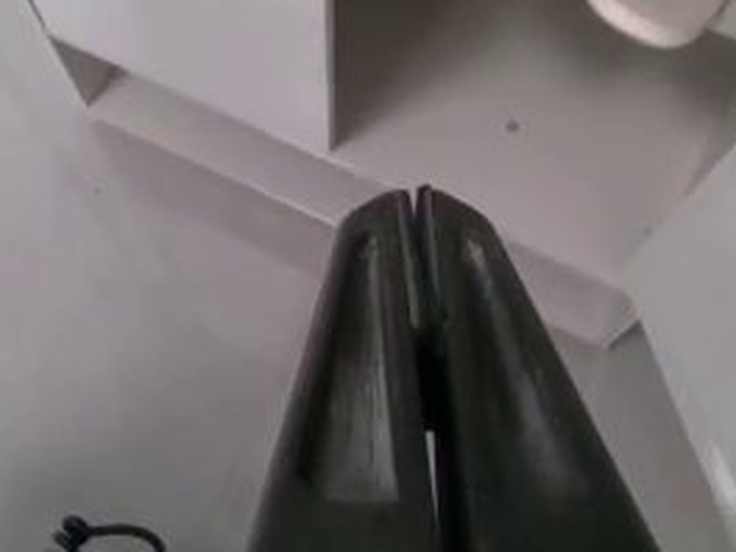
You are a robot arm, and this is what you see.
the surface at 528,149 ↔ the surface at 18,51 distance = 539 millimeters
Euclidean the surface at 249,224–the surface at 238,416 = 179 millimeters
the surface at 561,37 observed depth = 774 millimeters
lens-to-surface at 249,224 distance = 855 millimeters
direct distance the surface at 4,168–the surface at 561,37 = 544 millimeters
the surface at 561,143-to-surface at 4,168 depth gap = 141 millimeters
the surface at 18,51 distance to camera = 927 millimeters
